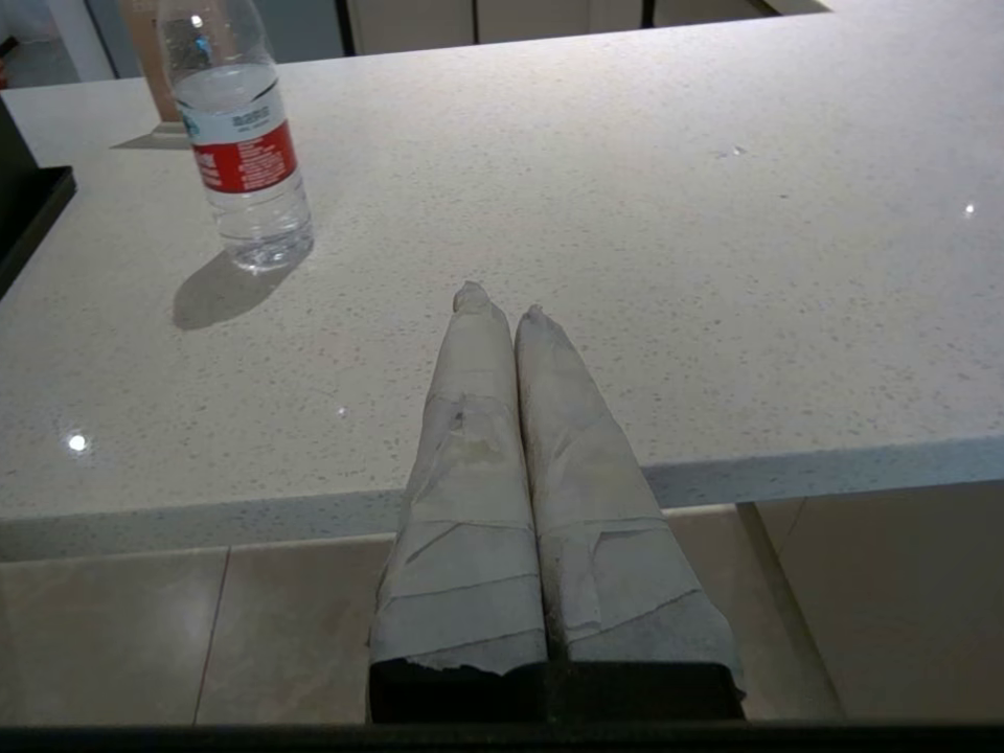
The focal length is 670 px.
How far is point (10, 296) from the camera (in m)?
0.469
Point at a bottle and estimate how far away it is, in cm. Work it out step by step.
Position in the image: (211, 29)
Edge pixels: (191, 142), (285, 116)
Span in pixels = √((285 - 191)² + (142 - 116)²) = 98 px
Real span ≈ 5.9 cm
Distance from the camera = focal length · real span / span in pixels = 670 · 5.9 / 98 = 40.3 cm
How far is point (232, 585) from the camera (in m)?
1.271
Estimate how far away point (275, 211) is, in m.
0.444
